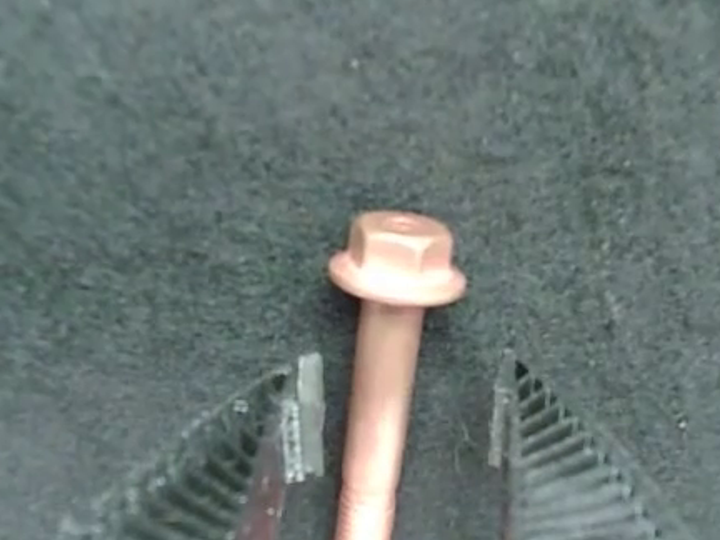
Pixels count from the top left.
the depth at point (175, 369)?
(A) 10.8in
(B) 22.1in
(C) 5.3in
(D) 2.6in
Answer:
(C) 5.3in
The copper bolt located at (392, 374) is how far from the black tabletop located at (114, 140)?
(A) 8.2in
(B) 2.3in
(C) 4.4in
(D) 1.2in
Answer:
(B) 2.3in
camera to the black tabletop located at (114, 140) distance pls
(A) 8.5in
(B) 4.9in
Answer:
(B) 4.9in
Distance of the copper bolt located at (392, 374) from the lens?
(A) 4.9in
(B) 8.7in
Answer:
(A) 4.9in
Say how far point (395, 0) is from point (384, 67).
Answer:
0.4in
